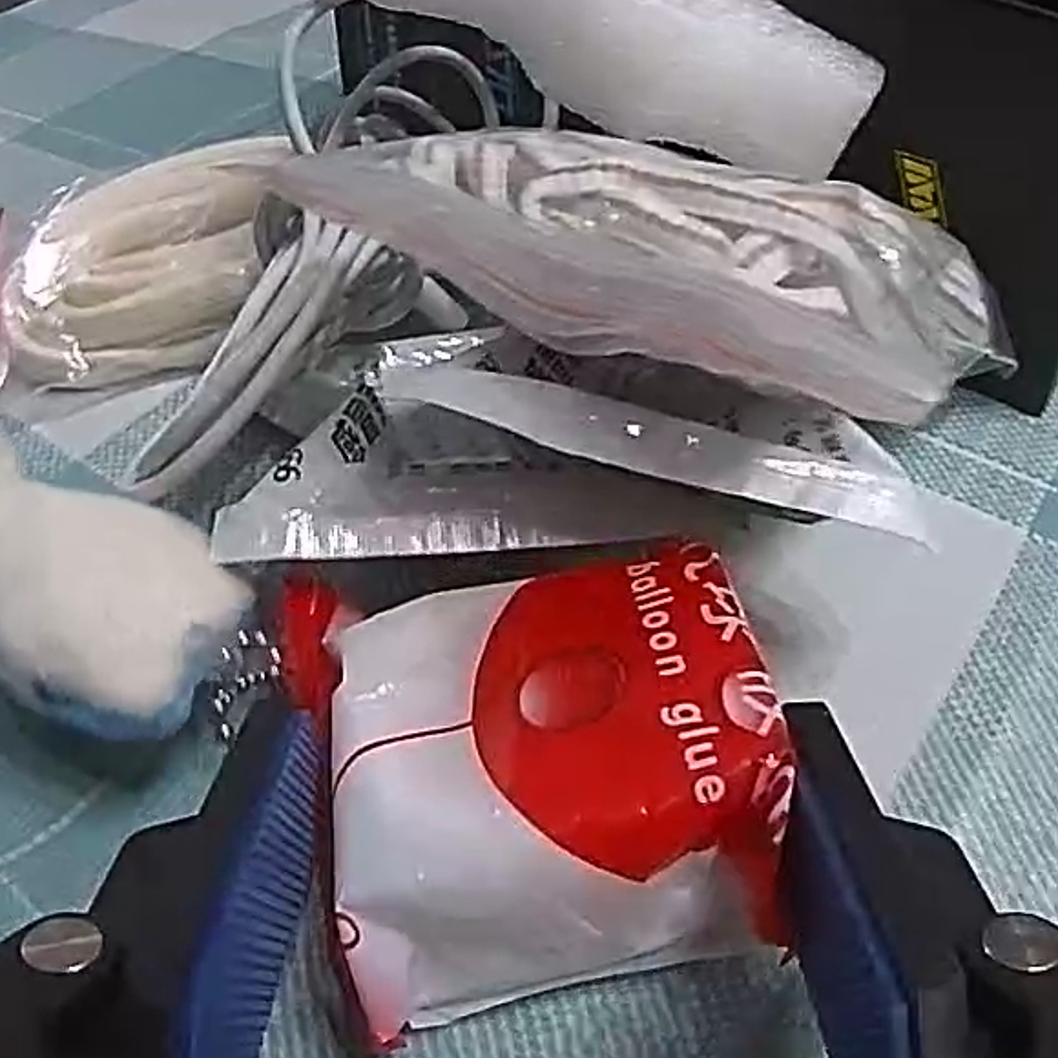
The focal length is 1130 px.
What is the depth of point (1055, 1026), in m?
0.066
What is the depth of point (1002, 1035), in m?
0.069
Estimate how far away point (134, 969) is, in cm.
7.6
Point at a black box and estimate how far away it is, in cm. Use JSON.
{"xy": [1027, 20], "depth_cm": 15.2}
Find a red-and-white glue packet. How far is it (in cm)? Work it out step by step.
Location: (560, 761)
Opposite edges: (331, 842), (784, 721)
Span in the image = √((784 − 331)² + (842 − 721)²) = 469 px
Physical span ≈ 4.9 cm
Depth = focal length × physical span / span in the image = 1130 × 4.9 / 469 = 11.8 cm
